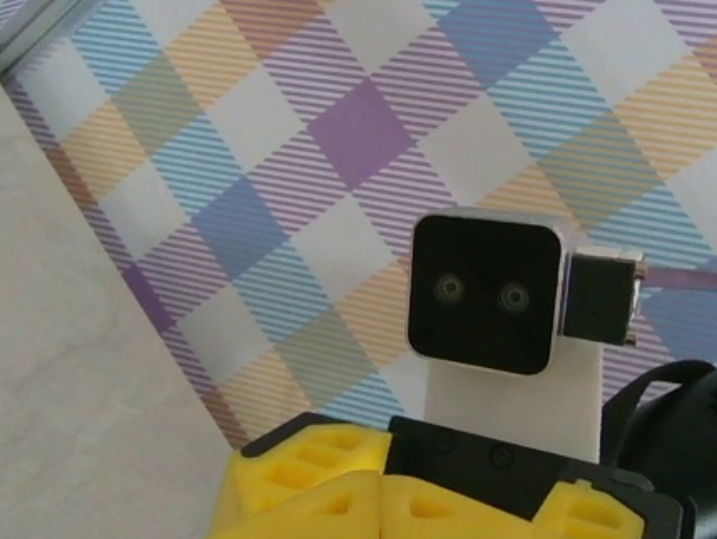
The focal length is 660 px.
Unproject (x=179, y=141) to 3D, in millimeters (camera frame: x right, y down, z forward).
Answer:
(-206, -148, 762)

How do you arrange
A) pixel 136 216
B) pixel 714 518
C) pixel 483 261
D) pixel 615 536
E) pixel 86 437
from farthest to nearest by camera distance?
pixel 136 216, pixel 86 437, pixel 714 518, pixel 483 261, pixel 615 536

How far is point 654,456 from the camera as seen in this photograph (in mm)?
223

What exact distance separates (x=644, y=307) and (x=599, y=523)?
1.846 ft

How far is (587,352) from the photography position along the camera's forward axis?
17.0cm

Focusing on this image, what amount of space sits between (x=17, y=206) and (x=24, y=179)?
4.6cm

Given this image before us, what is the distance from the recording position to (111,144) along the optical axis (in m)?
0.786

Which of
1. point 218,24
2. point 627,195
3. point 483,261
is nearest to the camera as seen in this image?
point 483,261

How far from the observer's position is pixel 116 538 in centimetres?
51.5

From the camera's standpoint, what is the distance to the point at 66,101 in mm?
797

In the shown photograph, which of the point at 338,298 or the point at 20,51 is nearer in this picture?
the point at 338,298

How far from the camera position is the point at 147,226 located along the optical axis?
0.783 metres

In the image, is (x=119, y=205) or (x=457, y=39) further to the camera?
(x=119, y=205)

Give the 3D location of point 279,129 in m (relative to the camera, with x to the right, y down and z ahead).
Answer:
(-0.087, -0.155, 0.729)

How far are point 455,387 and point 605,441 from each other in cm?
8.3

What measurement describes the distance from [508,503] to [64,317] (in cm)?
54.4

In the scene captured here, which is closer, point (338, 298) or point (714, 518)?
point (714, 518)

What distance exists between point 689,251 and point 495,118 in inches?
9.12

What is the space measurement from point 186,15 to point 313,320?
0.375m

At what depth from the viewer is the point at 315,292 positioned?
28.93 inches

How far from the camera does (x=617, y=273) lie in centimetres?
15.7

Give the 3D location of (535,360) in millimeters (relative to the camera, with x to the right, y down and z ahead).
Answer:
(46, 24, 169)

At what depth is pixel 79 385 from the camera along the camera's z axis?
0.576 meters
